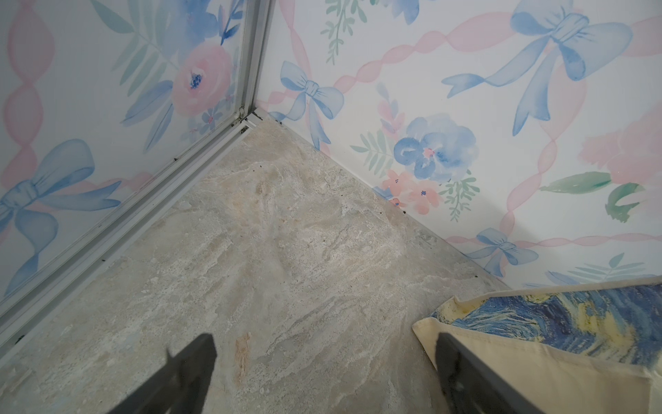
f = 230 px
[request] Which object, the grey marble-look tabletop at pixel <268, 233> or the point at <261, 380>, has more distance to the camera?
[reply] The grey marble-look tabletop at pixel <268, 233>.
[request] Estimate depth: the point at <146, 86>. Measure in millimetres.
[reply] 296 millimetres.
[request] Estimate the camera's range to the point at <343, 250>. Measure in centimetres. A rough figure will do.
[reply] 44 centimetres.
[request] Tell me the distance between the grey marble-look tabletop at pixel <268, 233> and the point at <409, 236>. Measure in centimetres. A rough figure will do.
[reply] 32 centimetres.
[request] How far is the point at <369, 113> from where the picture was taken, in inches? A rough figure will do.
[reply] 18 inches.
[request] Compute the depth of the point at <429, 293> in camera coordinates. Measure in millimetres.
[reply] 486 millimetres.
